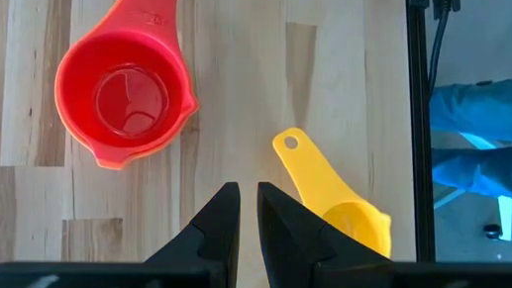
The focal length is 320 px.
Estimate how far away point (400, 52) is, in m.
0.319
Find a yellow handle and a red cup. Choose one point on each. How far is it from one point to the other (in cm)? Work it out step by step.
Yellow handle: at (324, 189), depth ≈ 24.7 cm
Red cup: at (126, 101), depth ≈ 24.5 cm
Gap across the image ≈ 16.6 cm
Depth gap = 24.7 - 24.5 = 0.2 cm
Total distance = sqrt(gap across the image^2 + depth gap^2) = sqrt(16.6^2 + 0.2^2) = 16.6 cm
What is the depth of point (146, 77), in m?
0.246
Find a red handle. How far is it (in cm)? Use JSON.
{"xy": [142, 12], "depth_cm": 20.9}
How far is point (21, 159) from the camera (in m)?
0.236
